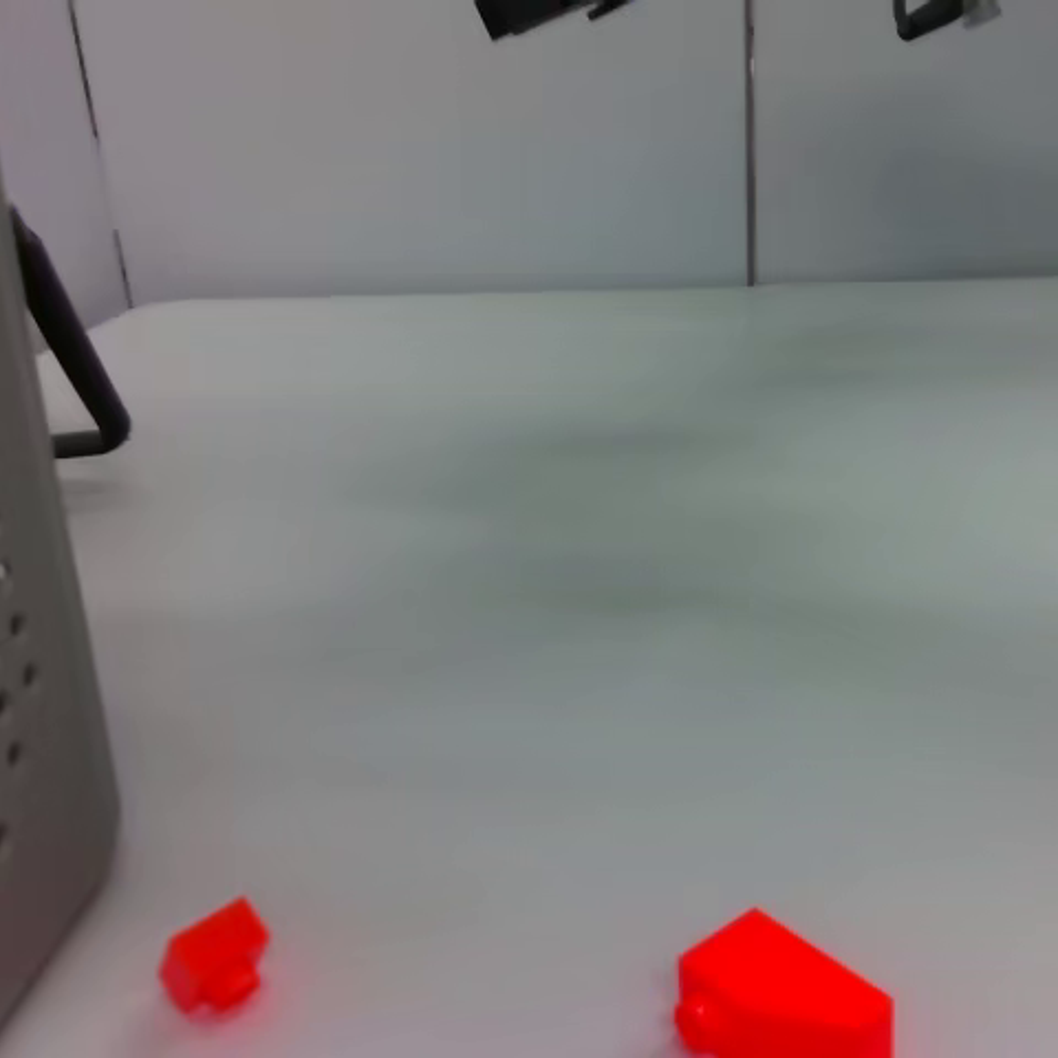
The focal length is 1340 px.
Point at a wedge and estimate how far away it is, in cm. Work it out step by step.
Location: (781, 995)
Edges: (679, 984), (873, 984)
Apparent size = 873 - 679 = 194 px
Physical size ≈ 3.2 cm
Distance from the camera = focal length · physical size / apparent size = 1340 · 3.2 / 194 = 22.1 cm
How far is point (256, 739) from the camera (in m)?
0.336
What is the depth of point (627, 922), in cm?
26.2
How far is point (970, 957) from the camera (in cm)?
24.6
